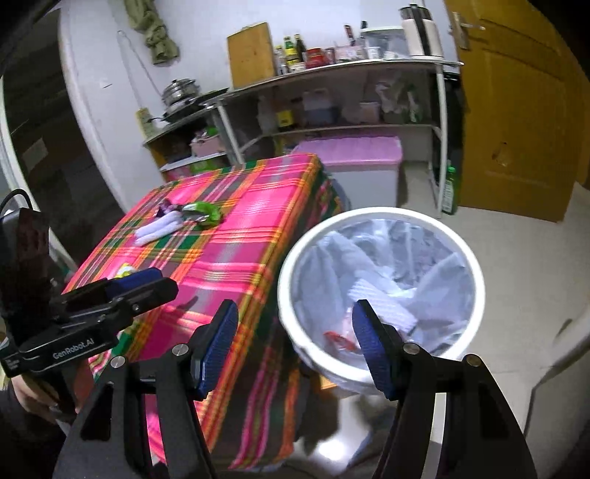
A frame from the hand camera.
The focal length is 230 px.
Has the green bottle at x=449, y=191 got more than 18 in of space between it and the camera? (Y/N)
Y
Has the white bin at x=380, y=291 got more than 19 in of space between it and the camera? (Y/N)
N
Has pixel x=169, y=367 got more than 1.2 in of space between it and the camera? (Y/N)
Y
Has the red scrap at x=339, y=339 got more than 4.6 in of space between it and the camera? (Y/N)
Y
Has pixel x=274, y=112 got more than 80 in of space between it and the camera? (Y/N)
N
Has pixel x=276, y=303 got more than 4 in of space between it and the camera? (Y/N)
Y
